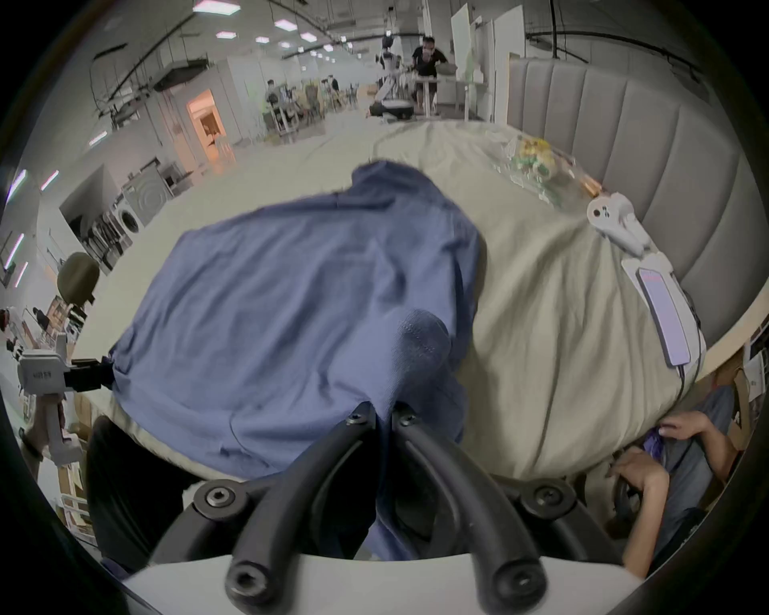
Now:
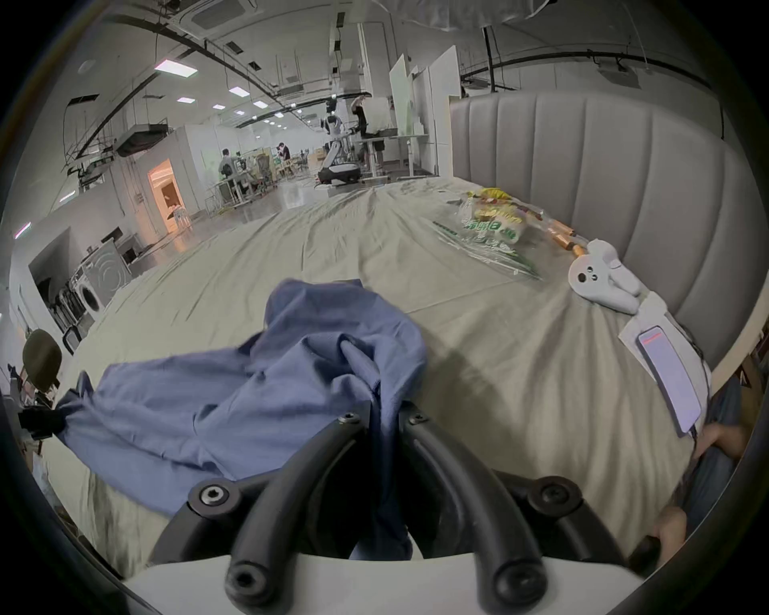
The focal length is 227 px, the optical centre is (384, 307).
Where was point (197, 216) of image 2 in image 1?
[239, 143]
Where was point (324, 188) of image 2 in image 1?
[375, 120]
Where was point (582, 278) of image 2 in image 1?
[597, 213]
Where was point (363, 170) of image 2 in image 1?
[416, 109]
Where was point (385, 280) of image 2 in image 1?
[440, 181]
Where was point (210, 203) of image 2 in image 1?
[253, 131]
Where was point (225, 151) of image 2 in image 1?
[270, 82]
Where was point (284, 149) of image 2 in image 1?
[332, 81]
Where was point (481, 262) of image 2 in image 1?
[518, 185]
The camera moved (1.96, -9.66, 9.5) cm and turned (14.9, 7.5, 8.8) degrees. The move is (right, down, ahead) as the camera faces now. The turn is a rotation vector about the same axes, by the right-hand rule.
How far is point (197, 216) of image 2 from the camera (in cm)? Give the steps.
Match in image 1: (239, 143)
Lens distortion: too large to triangulate
Estimated depth ≈ 411.3 cm
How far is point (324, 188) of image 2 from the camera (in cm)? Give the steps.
Match in image 1: (375, 120)
Lens distortion: too large to triangulate
Estimated depth ≈ 273.3 cm
